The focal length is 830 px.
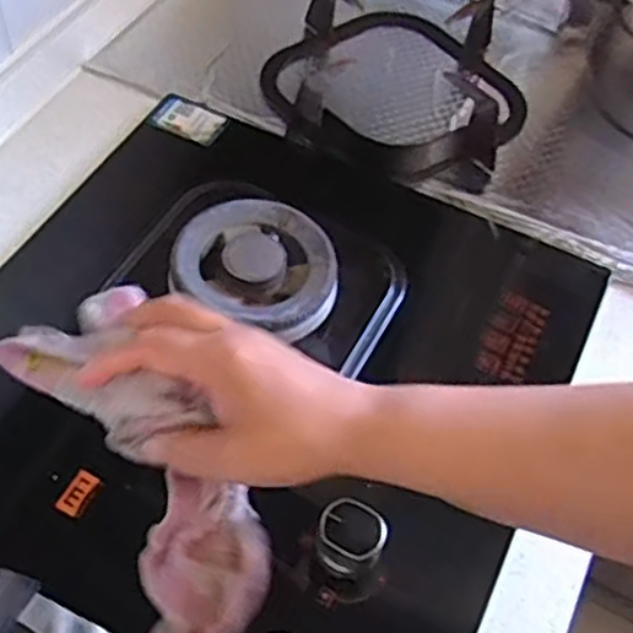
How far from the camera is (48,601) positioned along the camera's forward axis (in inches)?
20.03

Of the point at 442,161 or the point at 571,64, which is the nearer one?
the point at 442,161

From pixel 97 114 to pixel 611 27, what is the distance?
53.3 cm

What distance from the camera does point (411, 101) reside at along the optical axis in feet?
3.089

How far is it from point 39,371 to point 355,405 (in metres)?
0.168

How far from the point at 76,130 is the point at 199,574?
56.9cm

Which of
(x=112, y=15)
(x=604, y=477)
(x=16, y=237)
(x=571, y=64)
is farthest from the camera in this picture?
(x=571, y=64)

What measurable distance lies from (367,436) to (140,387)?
0.115 meters

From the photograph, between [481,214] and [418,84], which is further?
[418,84]

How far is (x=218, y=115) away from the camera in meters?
0.839

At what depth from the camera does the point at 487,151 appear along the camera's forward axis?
0.854 m

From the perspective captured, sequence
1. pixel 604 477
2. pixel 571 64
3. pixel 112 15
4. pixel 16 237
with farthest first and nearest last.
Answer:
pixel 571 64, pixel 112 15, pixel 16 237, pixel 604 477

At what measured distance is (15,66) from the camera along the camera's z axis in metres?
0.797

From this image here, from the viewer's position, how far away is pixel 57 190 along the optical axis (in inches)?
30.61

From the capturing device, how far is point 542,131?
3.030ft

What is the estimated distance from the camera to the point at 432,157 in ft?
2.758

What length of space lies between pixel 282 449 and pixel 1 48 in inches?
22.94

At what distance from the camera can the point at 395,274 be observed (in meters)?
0.730

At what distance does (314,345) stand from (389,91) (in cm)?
40.8

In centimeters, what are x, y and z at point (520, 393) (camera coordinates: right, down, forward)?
(9.6, 3.6, 39.9)

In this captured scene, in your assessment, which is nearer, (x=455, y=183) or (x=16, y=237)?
(x=16, y=237)

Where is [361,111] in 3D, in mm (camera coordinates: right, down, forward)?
(47, -221, 895)

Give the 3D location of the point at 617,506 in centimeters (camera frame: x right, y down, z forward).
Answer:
(13.1, 8.3, 36.8)
